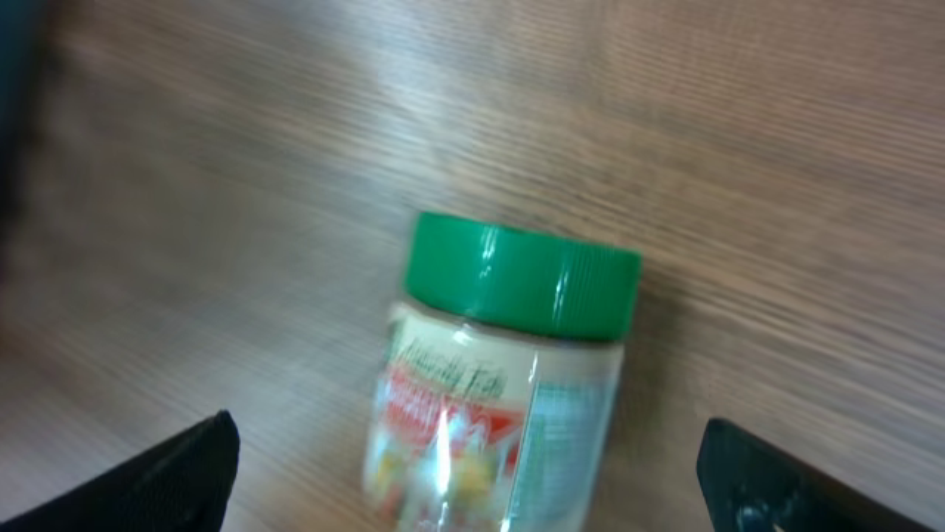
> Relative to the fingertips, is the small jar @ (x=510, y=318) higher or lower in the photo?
The small jar @ (x=510, y=318) is higher in the photo.
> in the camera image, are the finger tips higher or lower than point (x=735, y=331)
The finger tips are lower in the camera image.
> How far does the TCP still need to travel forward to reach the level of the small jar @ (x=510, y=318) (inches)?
The small jar @ (x=510, y=318) is 1.2 inches ahead.
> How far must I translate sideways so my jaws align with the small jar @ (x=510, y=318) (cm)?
Best guess: 1.0 centimeters right.
